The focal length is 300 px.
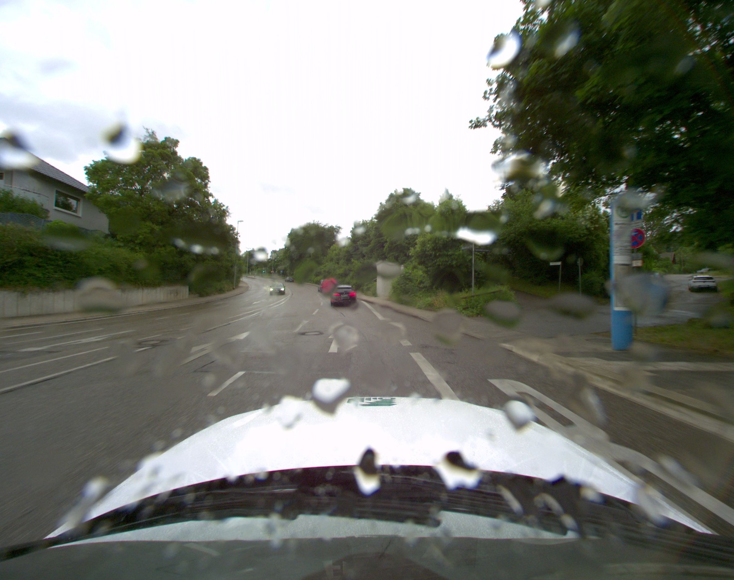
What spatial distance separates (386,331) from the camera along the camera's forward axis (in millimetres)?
10192

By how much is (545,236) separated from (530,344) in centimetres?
1659

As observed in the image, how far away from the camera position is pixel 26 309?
14498 mm

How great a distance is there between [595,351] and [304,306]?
16.9 metres

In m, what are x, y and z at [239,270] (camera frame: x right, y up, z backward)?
(-21.71, 3.27, -50.61)

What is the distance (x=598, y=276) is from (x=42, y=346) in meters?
30.4

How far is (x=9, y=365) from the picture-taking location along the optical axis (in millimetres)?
5986

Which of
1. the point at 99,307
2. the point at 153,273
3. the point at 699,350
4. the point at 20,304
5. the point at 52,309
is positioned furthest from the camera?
the point at 153,273

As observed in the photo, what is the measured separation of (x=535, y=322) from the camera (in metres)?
11.4

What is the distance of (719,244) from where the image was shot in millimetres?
6328

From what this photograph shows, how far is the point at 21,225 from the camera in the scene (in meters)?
15.5

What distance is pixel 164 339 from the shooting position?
8580 mm

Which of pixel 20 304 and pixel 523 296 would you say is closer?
pixel 20 304

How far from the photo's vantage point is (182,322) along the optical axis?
1277 cm

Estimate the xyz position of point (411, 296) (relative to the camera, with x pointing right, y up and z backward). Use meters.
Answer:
(3.21, -0.45, -21.30)

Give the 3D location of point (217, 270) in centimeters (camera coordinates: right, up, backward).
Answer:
(-1836, 232, -3635)

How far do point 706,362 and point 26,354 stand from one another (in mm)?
14399

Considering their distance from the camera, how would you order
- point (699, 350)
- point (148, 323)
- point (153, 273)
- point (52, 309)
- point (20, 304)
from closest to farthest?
point (699, 350) → point (148, 323) → point (20, 304) → point (52, 309) → point (153, 273)

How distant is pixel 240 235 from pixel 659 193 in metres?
32.2

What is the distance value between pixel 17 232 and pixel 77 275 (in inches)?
135

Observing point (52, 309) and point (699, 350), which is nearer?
point (699, 350)

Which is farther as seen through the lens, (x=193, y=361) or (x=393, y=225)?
(x=393, y=225)

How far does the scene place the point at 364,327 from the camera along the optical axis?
10917 mm
